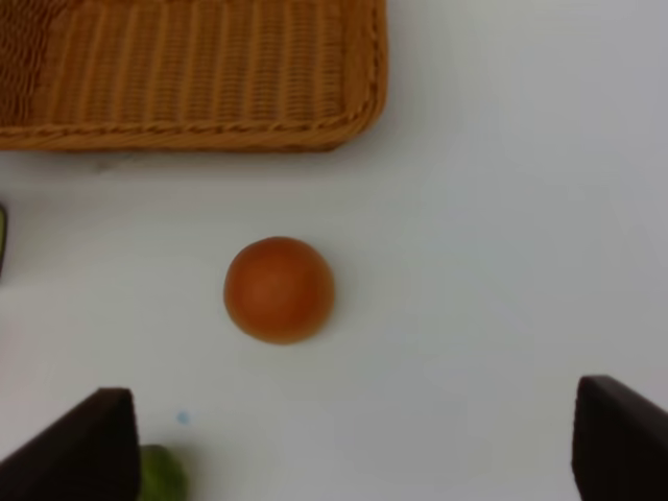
Range to the green fruit near column 162, row 474? I need it in inches.
I'd say 13.5 inches.
How far away from the viewer does the peach near column 279, row 290 sit? I need it in inches.
Depth: 14.0 inches.
The point at column 199, row 371 vs the point at column 87, row 459, which is nearer the lens?
That's the point at column 87, row 459.
